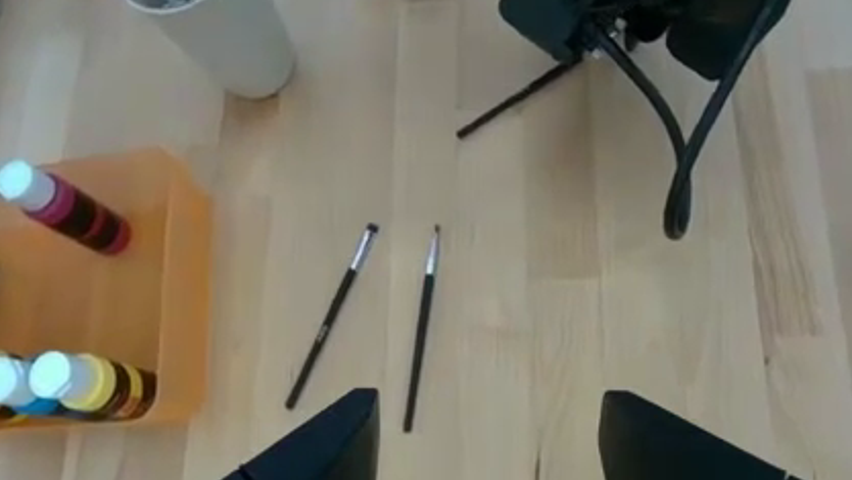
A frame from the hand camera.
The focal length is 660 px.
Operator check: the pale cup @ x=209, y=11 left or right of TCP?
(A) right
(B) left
(B)
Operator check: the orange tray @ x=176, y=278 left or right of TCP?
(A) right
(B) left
(B)
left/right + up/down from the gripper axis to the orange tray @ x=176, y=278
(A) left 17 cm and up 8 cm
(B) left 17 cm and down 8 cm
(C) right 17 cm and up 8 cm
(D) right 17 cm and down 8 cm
(B)
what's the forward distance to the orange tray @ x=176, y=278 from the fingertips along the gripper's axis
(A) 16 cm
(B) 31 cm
(B)
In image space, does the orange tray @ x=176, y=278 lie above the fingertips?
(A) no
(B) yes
(B)
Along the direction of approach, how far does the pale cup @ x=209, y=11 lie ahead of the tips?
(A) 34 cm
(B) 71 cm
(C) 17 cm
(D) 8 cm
(A)
